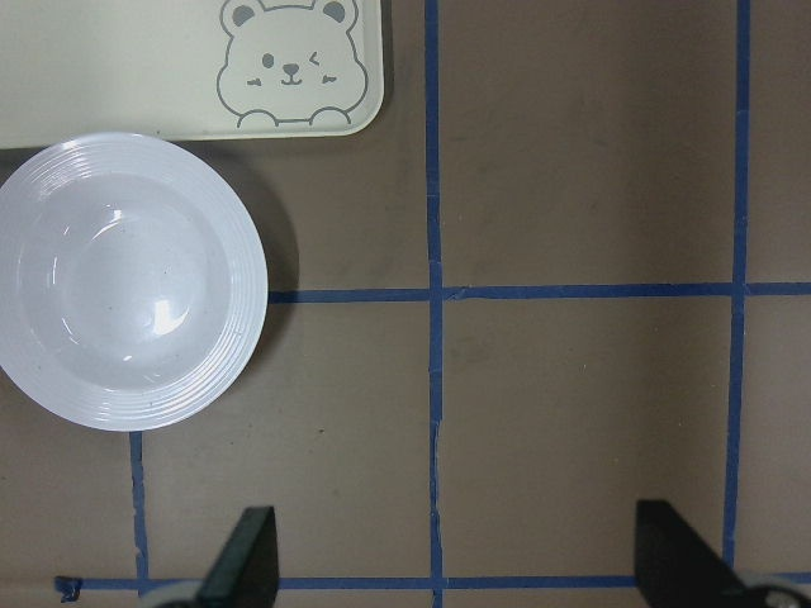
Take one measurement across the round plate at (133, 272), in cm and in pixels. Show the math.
Actual span ~ 22.1 cm
Edge pixels: (133, 134), (133, 430)
Span in the image = 430 - 134 = 296 px
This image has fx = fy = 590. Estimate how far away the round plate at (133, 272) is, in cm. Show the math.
Depth = focal length * actual span / span in the image = 590 * 22.1 / 296 = 44.1 cm
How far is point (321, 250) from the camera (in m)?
0.47
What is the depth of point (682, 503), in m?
0.48
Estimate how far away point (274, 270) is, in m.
0.47
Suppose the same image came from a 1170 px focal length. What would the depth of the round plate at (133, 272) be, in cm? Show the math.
Depth = focal length * actual span / span in the image = 1170 * 22.1 / 296 = 87.4 cm
